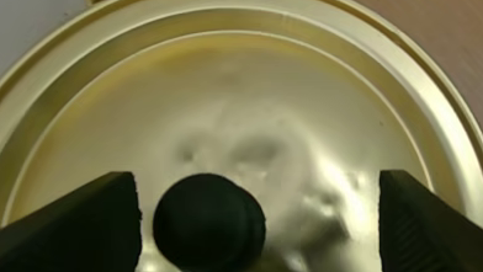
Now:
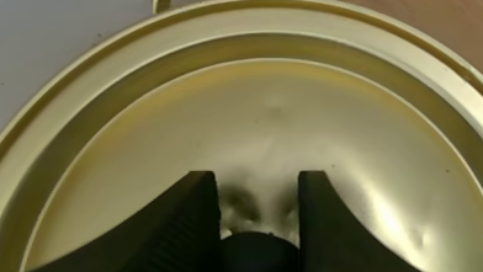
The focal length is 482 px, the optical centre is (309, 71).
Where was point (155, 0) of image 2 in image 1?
out of view
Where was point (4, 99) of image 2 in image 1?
out of view
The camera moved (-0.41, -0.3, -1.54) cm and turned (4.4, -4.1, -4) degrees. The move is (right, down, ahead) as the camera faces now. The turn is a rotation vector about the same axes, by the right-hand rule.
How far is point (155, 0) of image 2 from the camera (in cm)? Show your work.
Match in image 1: out of view, so can't triangulate
Estimated depth ≈ 18.2 cm
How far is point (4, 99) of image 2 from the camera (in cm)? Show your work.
Match in image 1: out of view, so can't triangulate
Estimated depth ≈ 21.1 cm
